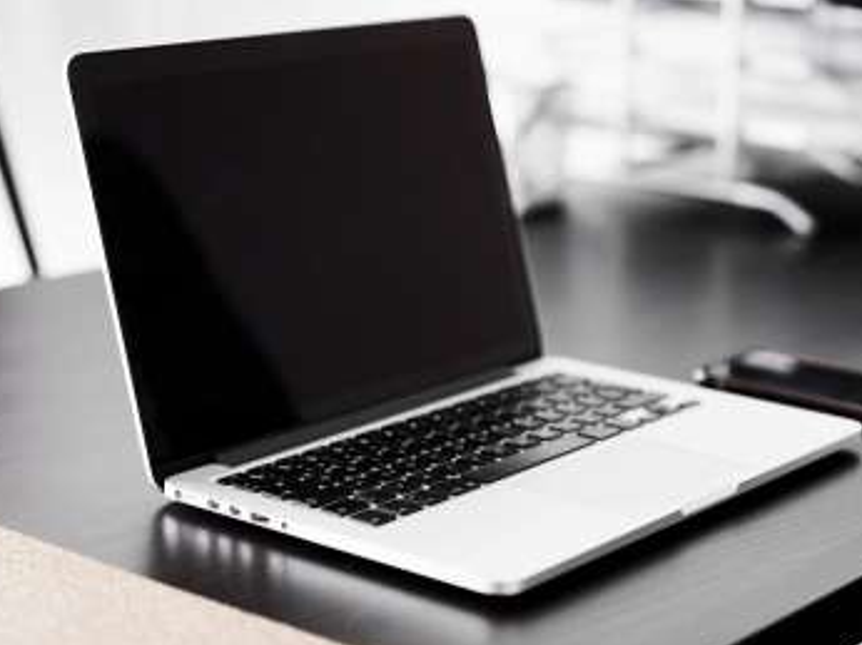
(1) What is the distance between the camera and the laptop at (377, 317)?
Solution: 144.0 centimetres from the camera.
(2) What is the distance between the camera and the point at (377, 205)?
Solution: 146.2 centimetres from the camera.
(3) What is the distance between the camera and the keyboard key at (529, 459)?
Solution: 133.8 centimetres from the camera.
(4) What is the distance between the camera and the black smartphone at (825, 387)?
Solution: 150.0 centimetres from the camera.
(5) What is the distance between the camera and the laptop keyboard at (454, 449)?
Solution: 135.1 centimetres from the camera.
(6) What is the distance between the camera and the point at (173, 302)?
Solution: 133.2 centimetres from the camera.
